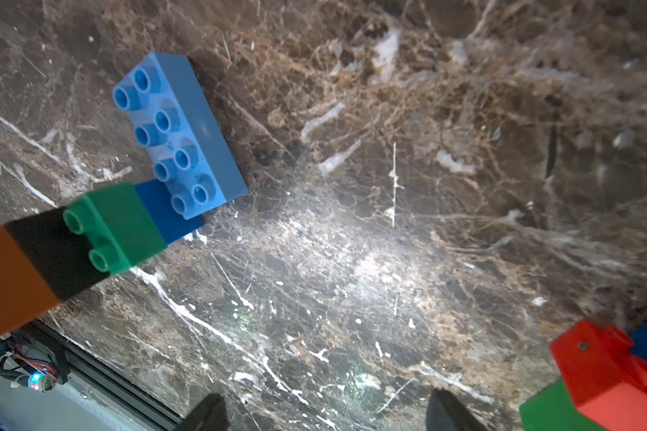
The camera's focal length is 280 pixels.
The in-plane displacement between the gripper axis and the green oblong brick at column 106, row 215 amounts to 0.09 m left and 0.05 m up.
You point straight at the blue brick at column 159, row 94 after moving 0.08 m left and 0.09 m up.
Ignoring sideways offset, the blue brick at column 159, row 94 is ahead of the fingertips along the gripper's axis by 0.08 m.
